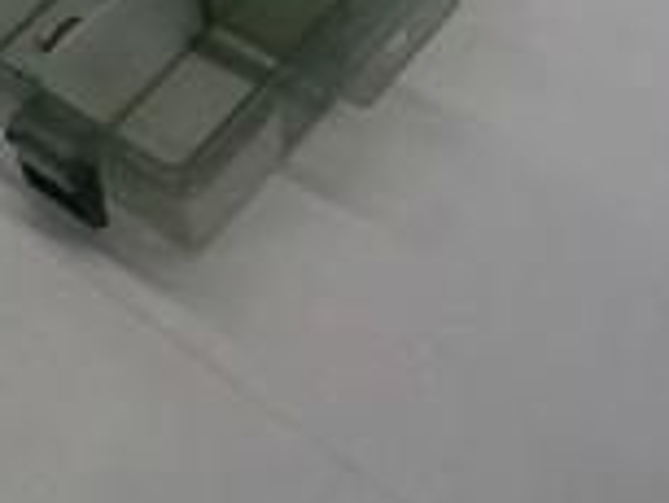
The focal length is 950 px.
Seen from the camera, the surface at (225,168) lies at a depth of 219 mm.
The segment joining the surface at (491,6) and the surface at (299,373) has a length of 127 mm.
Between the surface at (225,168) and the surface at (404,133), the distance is 62 mm.
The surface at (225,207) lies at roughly 237 mm from the camera.
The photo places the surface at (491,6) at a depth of 285 mm.
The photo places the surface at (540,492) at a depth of 217 mm.
